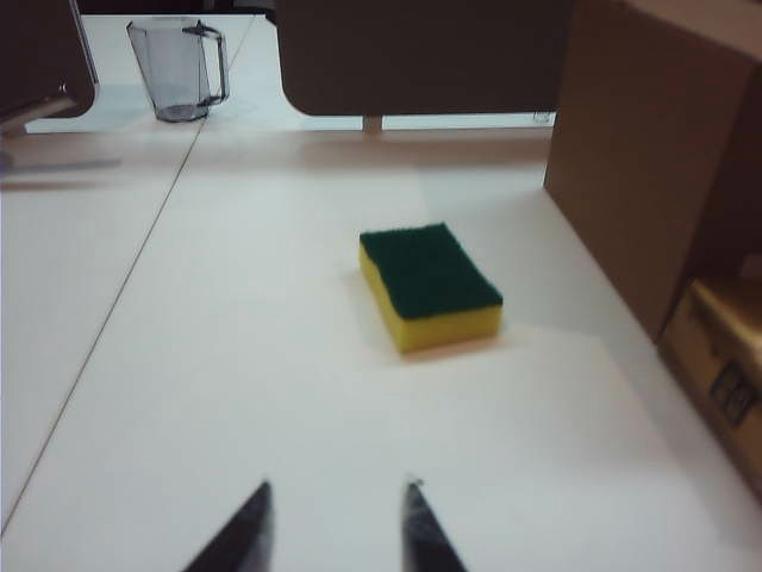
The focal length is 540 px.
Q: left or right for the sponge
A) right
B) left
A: A) right
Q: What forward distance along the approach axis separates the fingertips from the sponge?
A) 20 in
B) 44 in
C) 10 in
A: C) 10 in
